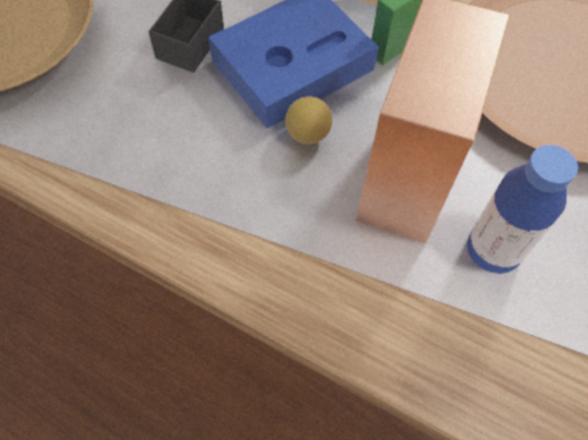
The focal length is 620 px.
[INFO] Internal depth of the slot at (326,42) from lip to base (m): 0.009
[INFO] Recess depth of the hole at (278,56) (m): 0.014
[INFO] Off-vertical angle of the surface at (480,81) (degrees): 90
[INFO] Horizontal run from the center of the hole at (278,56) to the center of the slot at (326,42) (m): 0.049
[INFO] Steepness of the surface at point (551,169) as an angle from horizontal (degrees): 0
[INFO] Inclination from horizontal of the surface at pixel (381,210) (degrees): 90
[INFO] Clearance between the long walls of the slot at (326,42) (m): 0.015
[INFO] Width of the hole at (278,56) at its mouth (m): 0.027
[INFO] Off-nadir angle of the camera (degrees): 27
